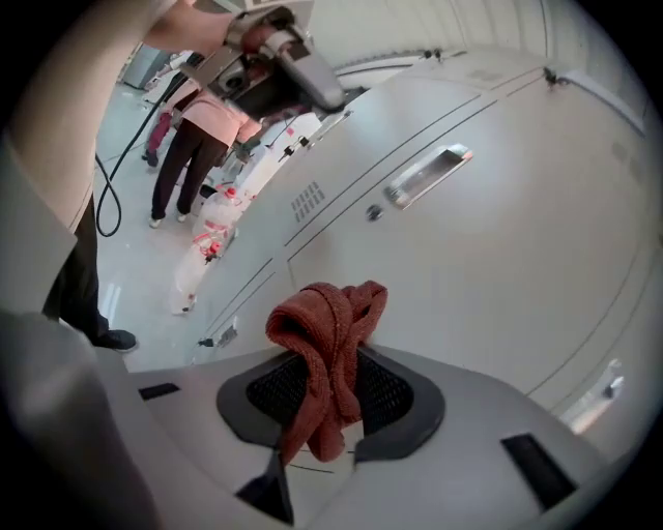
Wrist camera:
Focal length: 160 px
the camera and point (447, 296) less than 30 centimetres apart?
yep
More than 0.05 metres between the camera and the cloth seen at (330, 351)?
yep
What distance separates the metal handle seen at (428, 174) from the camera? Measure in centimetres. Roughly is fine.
Approximately 14 centimetres.
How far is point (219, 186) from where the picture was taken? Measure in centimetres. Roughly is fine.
Somewhere near 110 centimetres.
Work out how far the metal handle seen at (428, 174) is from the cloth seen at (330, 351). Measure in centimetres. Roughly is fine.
It's about 20 centimetres.
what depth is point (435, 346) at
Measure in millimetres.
105 millimetres, roughly.
